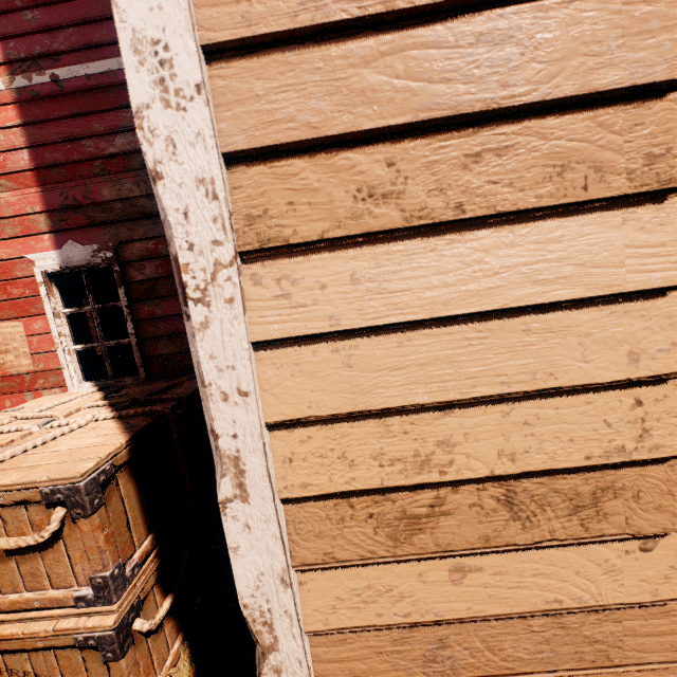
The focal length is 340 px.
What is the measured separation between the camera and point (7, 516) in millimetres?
1947

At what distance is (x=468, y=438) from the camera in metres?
0.86

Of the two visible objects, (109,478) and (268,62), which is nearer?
(268,62)

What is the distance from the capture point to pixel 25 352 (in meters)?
3.89

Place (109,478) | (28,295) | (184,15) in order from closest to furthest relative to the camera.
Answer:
(184,15)
(109,478)
(28,295)

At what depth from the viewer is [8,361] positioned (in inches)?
154

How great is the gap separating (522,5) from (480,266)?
533mm

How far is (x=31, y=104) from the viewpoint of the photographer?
11.4ft

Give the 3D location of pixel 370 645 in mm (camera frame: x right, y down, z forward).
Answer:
(94, 893, 984)

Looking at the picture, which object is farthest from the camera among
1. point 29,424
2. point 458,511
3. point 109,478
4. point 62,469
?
point 29,424

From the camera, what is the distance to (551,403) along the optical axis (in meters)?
0.85

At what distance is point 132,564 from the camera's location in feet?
7.07

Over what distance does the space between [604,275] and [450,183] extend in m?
0.42

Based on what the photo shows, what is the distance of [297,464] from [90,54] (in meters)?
4.65

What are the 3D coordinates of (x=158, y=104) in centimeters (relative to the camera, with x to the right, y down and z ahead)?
(-39, -50, 72)

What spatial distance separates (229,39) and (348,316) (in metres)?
0.64

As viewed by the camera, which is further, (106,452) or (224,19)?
(106,452)

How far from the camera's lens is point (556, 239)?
2.55ft

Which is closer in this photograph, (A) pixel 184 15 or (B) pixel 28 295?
(A) pixel 184 15

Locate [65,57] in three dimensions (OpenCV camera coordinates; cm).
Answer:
(-273, -280, 338)

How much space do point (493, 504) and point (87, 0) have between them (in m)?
5.26

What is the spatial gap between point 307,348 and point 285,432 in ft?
0.76

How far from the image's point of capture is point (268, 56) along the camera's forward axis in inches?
28.9
